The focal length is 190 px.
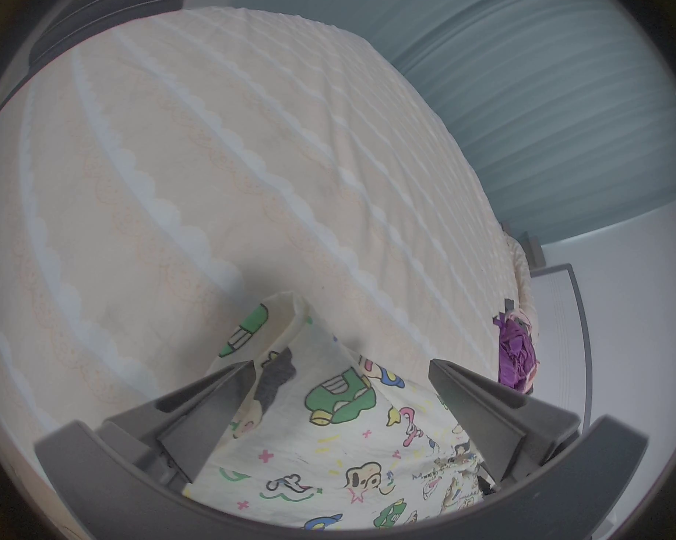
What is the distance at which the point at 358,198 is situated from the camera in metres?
0.189

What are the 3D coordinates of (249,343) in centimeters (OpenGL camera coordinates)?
(-5.0, -4.1, -9.8)

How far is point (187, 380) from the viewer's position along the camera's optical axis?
0.254 feet

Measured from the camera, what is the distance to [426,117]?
0.540 meters

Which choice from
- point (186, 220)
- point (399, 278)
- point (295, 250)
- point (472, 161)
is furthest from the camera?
point (472, 161)

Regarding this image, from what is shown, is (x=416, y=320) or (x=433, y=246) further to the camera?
(x=433, y=246)

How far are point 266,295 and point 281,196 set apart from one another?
0.076 metres

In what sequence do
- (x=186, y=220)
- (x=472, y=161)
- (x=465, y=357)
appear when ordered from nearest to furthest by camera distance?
(x=186, y=220), (x=465, y=357), (x=472, y=161)

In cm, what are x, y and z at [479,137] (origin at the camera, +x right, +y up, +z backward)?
(88.9, 84.4, -87.5)

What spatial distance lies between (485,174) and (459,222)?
111.5cm

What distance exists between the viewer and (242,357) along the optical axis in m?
0.095

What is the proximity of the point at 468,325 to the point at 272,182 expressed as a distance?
364 millimetres

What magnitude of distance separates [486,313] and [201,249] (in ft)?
1.740

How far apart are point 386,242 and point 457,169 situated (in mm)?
606

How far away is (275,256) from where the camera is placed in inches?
4.93

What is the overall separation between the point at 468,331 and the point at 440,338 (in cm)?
11.8

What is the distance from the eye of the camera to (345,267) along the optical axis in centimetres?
15.8

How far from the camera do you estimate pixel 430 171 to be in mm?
350

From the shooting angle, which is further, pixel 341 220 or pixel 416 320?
pixel 416 320

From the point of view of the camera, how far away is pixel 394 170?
25.2 cm

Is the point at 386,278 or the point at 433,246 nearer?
the point at 386,278

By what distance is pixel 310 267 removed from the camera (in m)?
0.139

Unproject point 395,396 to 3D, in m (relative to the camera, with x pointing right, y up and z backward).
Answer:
(0.052, -0.114, -0.149)
